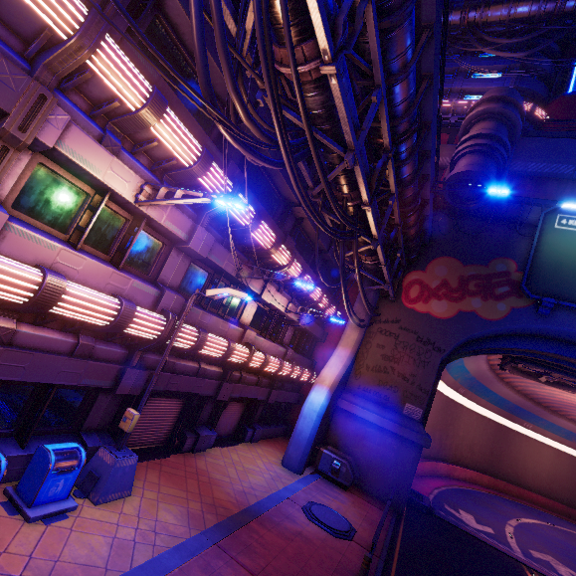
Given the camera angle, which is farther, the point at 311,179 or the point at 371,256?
the point at 371,256

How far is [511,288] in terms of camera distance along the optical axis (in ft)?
59.2

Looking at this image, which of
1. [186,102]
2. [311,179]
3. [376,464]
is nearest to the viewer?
[186,102]

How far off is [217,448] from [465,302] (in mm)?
15740

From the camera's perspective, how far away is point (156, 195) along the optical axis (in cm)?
786

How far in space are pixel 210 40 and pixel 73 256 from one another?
678 cm

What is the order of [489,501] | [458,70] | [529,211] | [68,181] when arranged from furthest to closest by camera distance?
[458,70] > [489,501] > [529,211] > [68,181]

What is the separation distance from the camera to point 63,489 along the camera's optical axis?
23.5ft

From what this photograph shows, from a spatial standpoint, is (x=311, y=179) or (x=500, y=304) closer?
(x=311, y=179)

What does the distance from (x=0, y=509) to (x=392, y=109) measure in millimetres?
14213

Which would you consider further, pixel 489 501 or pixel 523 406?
pixel 523 406

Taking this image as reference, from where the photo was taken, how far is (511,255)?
61.2 ft

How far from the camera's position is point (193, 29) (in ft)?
16.1

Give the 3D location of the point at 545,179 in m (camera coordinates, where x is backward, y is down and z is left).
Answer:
(-21.36, -7.28, -17.34)

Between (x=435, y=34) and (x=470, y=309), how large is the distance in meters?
14.1

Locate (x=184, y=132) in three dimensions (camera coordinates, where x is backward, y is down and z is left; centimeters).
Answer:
(-822, -395, 263)

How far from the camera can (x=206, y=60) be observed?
5.13m

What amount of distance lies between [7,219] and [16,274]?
1.03m

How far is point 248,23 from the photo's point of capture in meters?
6.20

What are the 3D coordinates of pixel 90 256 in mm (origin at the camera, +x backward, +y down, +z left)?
(-7734, -762, 4757)

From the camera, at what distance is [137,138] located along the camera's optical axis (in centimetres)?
803

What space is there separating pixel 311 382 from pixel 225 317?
1143 centimetres

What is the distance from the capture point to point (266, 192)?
13.9 m
